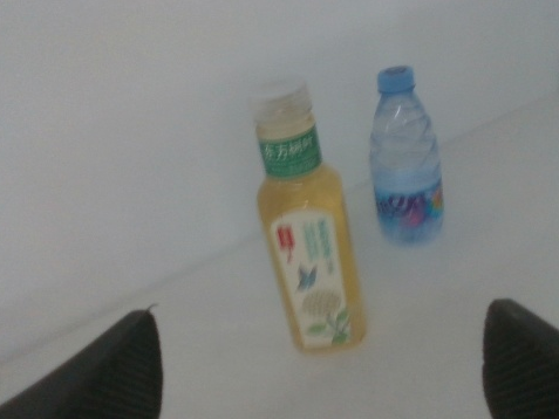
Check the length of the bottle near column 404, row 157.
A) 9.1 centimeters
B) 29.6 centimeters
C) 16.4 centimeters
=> C
